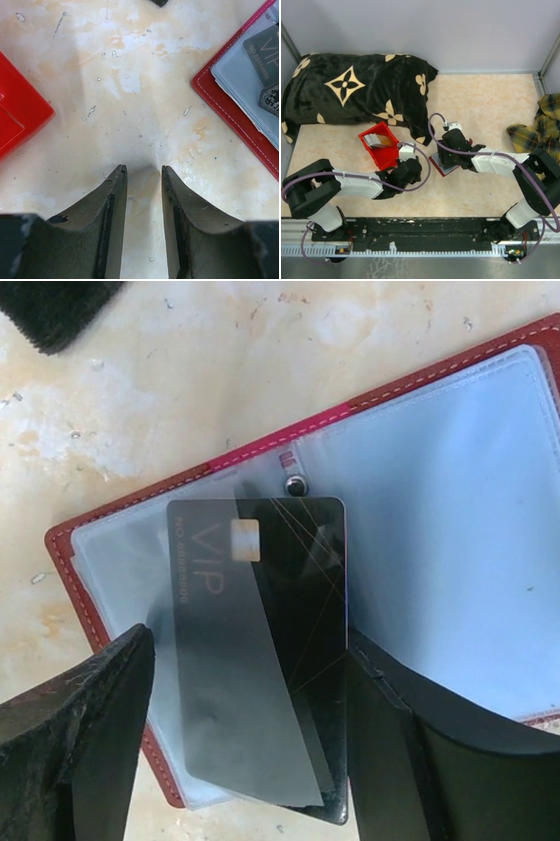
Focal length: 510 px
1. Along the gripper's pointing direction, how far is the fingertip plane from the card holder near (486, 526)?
0.6 in
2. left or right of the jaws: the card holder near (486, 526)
right
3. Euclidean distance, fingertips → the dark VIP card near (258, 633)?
0.4 in
